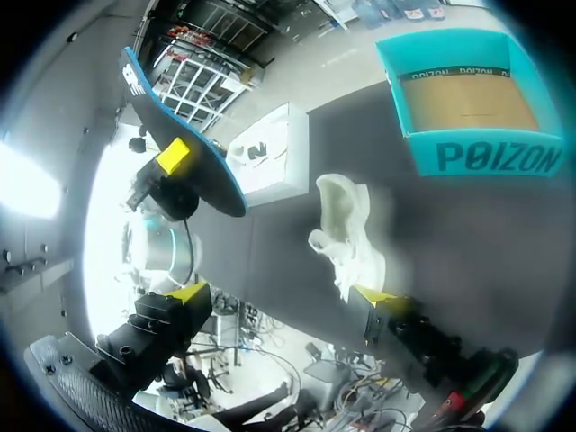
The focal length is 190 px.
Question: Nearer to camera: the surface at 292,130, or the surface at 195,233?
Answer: The surface at 292,130

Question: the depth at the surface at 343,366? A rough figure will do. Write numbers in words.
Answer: Thirty-five inches

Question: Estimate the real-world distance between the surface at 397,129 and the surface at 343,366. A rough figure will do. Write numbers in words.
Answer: Fifty-one inches

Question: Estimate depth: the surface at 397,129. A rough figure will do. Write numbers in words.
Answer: Fourteen inches

